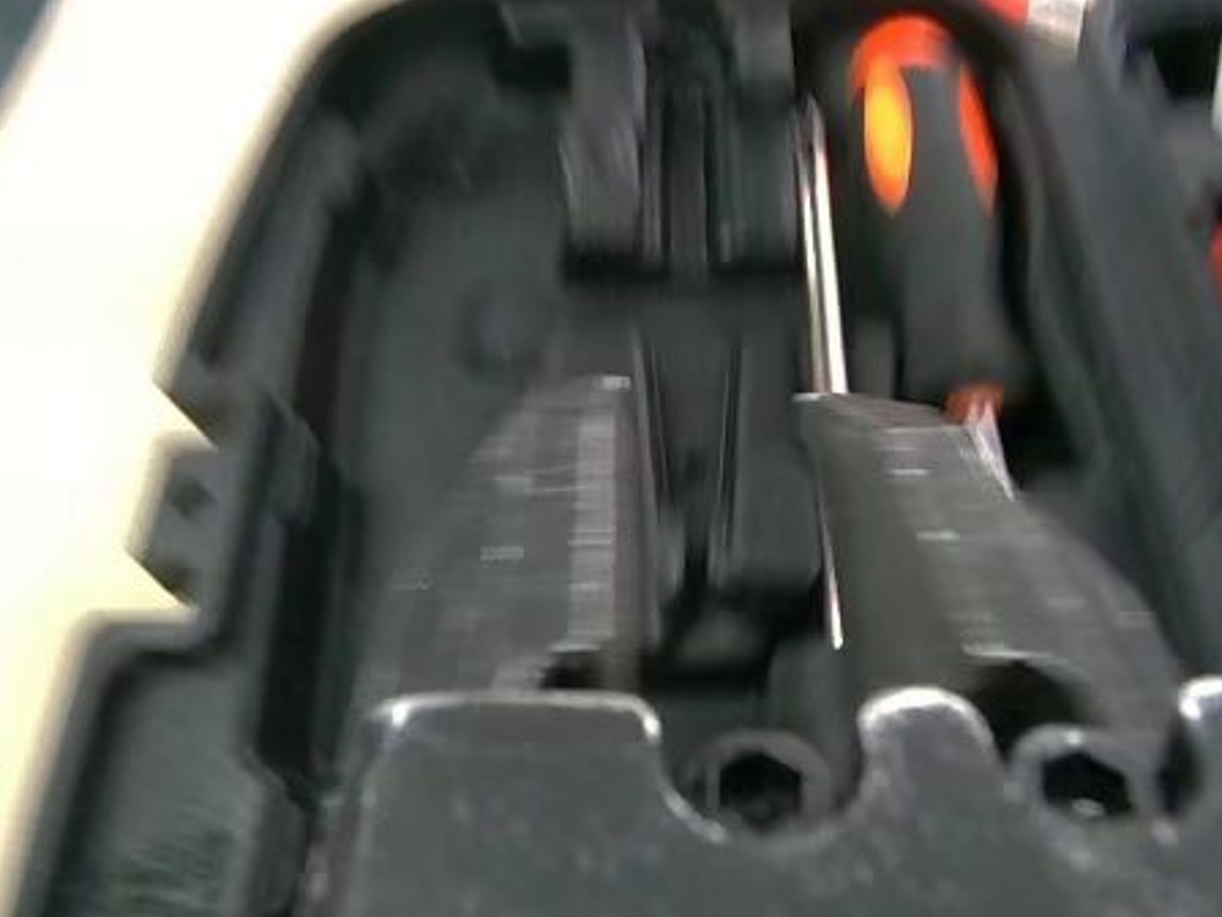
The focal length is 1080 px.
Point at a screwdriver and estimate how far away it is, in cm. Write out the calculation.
Position in the image: (906, 118)
Opposite edges: (872, 253), (994, 222)
Size in the image = sqrt((994 - 872)^2 + (253 - 222)^2) = 126 px
Real size ≈ 1.9 cm
Distance = focal length * real size / size in the image = 1080 * 1.9 / 126 = 16.3 cm
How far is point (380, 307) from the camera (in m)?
0.18
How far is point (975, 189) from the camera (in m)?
0.17
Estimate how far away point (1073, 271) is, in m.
0.15
